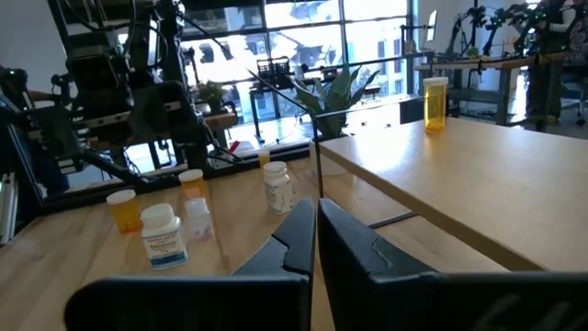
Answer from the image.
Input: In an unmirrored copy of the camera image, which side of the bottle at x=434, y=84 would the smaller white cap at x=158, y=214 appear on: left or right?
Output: left
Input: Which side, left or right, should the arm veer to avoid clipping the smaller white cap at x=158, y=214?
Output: right
